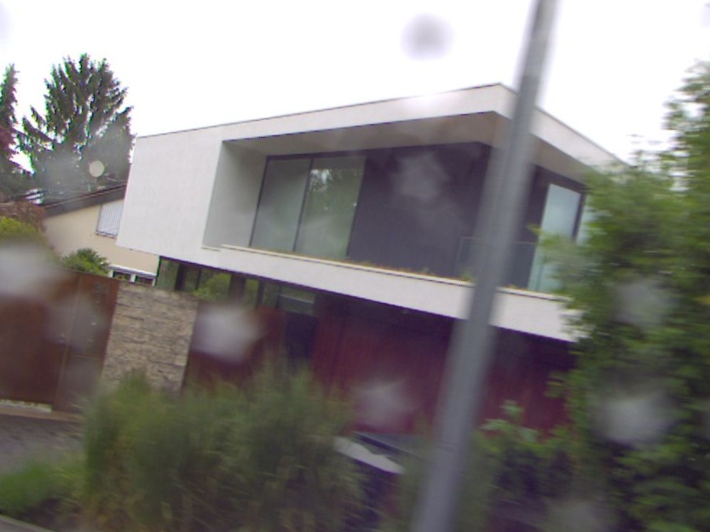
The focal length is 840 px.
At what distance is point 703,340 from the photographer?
11.8 feet

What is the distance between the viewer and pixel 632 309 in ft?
15.4

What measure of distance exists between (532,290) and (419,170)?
22.8ft

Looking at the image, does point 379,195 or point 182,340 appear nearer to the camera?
point 182,340

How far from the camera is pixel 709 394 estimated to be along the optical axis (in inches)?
141

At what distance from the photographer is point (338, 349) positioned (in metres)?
14.2

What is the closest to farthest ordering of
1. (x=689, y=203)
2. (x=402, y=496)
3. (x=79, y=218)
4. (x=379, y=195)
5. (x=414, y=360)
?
(x=689, y=203)
(x=402, y=496)
(x=414, y=360)
(x=379, y=195)
(x=79, y=218)

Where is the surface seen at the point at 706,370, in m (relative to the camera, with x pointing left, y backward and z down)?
(-1.56, -3.59, 0.44)

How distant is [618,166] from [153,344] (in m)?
10.0

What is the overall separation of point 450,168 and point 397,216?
171 cm

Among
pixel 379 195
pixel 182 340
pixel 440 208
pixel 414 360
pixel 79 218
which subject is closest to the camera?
pixel 414 360

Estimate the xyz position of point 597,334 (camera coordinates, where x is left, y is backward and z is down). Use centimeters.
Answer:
(-132, -448, 35)

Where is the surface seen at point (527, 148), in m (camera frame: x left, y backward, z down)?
(-0.70, -3.42, -0.45)

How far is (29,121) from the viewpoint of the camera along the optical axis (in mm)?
54428

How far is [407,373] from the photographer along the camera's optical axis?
489 inches

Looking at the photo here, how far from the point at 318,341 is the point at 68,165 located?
4594 cm

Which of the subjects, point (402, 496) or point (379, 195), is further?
point (379, 195)

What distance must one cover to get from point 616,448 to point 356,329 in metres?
9.14

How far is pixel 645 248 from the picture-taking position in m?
4.36

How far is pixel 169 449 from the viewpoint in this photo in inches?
194

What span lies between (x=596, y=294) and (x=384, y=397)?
28.1ft

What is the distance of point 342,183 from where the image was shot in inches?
1534

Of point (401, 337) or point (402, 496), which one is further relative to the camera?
point (401, 337)
